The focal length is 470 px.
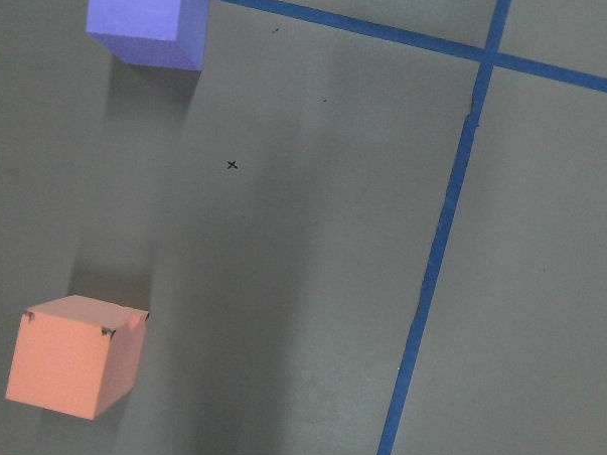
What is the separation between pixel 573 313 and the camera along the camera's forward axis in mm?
341

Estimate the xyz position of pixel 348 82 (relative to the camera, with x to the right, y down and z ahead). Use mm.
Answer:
(34, -109, 347)

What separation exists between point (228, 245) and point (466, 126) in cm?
19.9

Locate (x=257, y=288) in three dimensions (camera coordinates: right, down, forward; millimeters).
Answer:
(-35, 46, 353)

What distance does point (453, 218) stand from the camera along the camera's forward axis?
0.345m

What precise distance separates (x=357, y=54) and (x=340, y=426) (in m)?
0.279

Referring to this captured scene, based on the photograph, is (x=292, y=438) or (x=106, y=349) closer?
(x=106, y=349)

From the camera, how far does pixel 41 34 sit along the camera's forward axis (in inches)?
14.11

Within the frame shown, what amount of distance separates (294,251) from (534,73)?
22.1 centimetres

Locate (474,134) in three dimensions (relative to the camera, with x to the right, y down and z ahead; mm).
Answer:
(127, -69, 343)

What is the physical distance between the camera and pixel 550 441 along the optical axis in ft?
1.128

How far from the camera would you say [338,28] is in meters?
0.347

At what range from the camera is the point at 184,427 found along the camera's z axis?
0.357m

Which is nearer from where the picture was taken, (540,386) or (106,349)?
(106,349)

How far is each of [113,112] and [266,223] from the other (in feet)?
0.476

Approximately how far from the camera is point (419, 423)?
1.143ft

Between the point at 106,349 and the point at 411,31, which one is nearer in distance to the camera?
the point at 106,349

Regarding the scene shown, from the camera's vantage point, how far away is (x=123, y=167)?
14.04 inches

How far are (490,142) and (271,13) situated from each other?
0.624 feet

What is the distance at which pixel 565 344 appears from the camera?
0.342m

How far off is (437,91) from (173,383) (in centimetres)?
29.7
